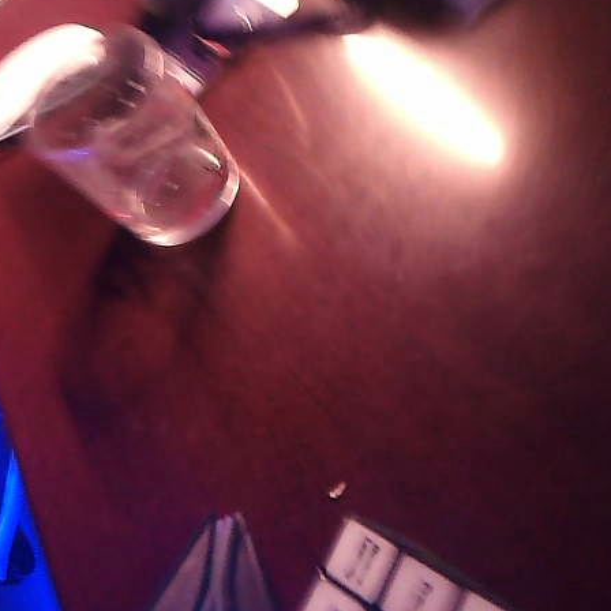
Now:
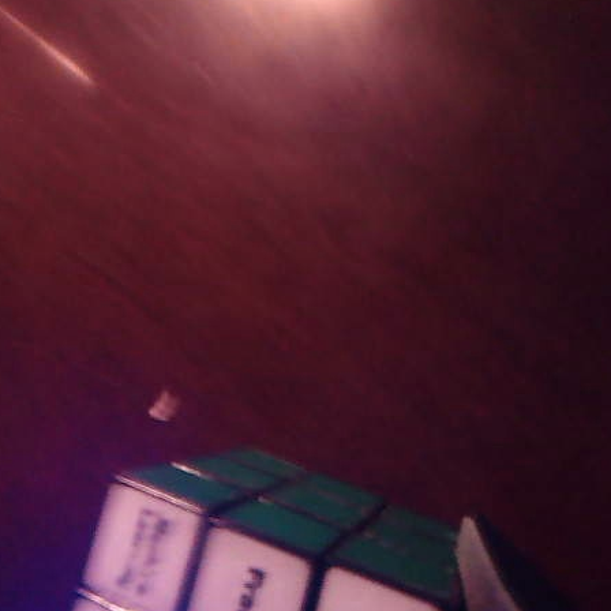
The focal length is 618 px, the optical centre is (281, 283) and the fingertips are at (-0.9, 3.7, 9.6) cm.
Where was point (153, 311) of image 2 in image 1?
[339, 423]
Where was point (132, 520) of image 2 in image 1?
[359, 542]
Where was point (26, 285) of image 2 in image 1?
[255, 386]
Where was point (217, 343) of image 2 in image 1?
[380, 453]
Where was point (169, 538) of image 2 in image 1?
[379, 556]
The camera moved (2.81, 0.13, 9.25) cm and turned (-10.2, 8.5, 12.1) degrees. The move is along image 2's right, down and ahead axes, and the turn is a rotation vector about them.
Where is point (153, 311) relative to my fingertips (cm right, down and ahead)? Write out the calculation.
Match in image 1: (339, 423)
Lens distortion: small
With the camera's turn undone = (339, 423) rotated by (10.2, -8.5, -12.1) degrees = (263, 306)
Parallax in x = 263 - 153 = 110 px
Pixels from centre = 263 - 281 = -18 px
Depth = (focal length * move right - pixels from centre * move ahead) / parallax = (618 * 2.81 - (-18) * 9.25) / 110 = (1736.58 - (-166.5)) / 110 = 1903.08 / 110 = 17.3 cm
Right of the camera = (x - centre x) * depth / focal length = (153 - 281) * 17.3 / 618 = -3.6 cm
Down from the camera = (y - centre y) * depth / focal length = (311 - 283) * 17.3 / 618 = 0.8 cm
From the fingertips = (right, down, depth) - fingertips = (-3.6, 0.8, 17.3) - (-0.9, 3.7, 9.6) = (-2.7, -2.9, 7.7) cm
Between the fingers? no
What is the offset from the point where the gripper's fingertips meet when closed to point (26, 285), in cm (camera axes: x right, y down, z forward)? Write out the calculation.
Match in image 1: (255, 386)
Lens distortion: small
With the camera's turn undone = (255, 386) rotated by (10.2, -8.5, -12.1) degrees = (174, 289)
Parallax in x = 174 - 26 = 148 px
Pixels from centre = 174 - 281 = -107 px
Depth = (focal length * move right - pixels from centre * move ahead) / parallax = (618 * 2.81 - (-107) * 9.25) / 148 = (1736.58 - (-989.75)) / 148 = 2726.33 / 148 = 18.4 cm
Right of the camera = (x - centre x) * depth / focal length = (26 - 281) * 18.4 / 618 = -7.6 cm
Down from the camera = (y - centre y) * depth / focal length = (285 - 283) * 18.4 / 618 = 0.1 cm
From the fingertips = (right, down, depth) - fingertips = (-7.6, 0.1, 18.4) - (-0.9, 3.7, 9.6) = (-6.7, -3.6, 8.8) cm
Between the fingers? no
